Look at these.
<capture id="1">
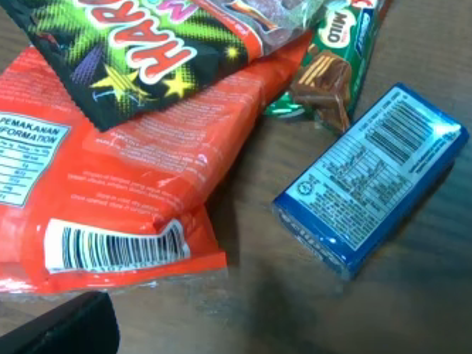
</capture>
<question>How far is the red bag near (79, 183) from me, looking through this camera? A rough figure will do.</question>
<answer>16 cm</answer>
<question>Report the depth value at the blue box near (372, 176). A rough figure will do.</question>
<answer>17 cm</answer>
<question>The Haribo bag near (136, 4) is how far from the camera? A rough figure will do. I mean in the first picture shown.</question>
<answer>21 cm</answer>
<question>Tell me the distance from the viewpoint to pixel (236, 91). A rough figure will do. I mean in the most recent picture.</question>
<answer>19 cm</answer>
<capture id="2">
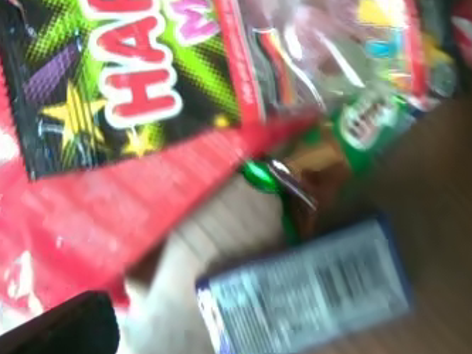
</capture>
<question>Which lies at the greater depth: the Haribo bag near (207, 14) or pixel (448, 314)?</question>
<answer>pixel (448, 314)</answer>
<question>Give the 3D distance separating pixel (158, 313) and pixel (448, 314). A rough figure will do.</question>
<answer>12 cm</answer>
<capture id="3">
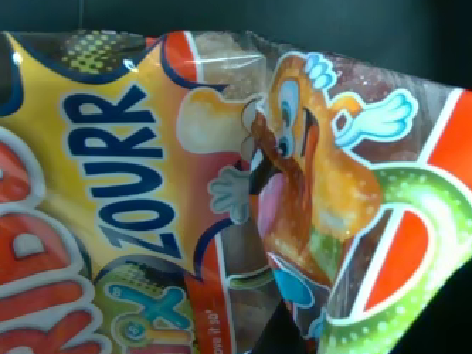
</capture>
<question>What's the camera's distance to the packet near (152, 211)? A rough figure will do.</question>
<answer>10 cm</answer>
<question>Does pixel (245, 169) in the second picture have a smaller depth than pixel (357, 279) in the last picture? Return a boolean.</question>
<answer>false</answer>
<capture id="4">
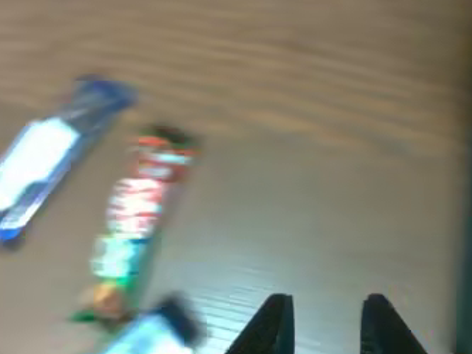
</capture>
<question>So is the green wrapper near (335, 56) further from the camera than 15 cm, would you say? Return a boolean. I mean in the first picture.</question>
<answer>true</answer>
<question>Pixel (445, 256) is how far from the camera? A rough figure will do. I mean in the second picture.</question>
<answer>19 cm</answer>
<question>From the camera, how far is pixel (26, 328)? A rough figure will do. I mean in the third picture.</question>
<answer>11 cm</answer>
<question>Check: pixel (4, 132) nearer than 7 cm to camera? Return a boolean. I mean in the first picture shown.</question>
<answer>false</answer>
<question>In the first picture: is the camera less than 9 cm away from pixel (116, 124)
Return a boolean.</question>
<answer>false</answer>
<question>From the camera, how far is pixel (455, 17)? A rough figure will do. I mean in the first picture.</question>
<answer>22 cm</answer>
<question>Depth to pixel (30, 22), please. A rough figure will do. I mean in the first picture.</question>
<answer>19 cm</answer>
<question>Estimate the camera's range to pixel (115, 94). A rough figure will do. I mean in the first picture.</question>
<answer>17 cm</answer>
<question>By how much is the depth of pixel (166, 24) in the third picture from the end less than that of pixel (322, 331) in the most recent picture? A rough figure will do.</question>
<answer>16 cm</answer>
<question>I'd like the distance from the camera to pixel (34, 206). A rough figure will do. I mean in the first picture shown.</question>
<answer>16 cm</answer>
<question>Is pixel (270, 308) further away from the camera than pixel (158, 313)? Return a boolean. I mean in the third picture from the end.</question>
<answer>false</answer>
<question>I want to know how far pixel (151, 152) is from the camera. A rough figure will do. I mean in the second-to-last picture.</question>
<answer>9 cm</answer>
